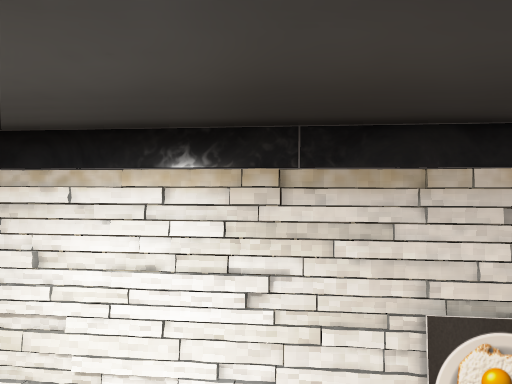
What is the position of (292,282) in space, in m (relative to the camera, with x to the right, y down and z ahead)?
(0.063, 0.157, 0.724)

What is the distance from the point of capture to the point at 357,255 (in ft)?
2.308

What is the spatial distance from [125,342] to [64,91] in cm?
44.0

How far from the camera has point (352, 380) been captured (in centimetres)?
68.5

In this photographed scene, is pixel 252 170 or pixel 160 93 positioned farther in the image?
pixel 252 170

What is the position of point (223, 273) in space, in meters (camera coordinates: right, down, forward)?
(-0.059, 0.147, 0.751)

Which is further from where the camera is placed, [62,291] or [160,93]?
[62,291]

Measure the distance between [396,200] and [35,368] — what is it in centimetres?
72.0

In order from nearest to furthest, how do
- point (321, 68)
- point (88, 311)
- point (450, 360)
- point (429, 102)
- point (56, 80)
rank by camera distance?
point (321, 68) < point (56, 80) < point (429, 102) < point (450, 360) < point (88, 311)

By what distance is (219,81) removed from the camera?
0.542 m

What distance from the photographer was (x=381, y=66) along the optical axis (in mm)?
485

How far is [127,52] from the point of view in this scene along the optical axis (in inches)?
18.09

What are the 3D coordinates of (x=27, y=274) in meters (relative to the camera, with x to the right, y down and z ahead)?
(-0.430, 0.155, 0.784)

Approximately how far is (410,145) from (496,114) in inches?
5.38

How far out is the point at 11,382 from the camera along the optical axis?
2.501 ft

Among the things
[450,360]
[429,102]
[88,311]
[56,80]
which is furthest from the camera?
[88,311]

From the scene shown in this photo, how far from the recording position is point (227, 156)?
76.3 cm

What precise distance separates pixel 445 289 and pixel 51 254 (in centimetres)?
70.5

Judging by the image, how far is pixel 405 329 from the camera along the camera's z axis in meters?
0.689

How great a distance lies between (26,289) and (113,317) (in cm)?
17.6

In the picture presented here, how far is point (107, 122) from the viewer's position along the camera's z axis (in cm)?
75.5

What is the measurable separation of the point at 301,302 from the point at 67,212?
0.467 metres

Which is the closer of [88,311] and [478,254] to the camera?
[478,254]
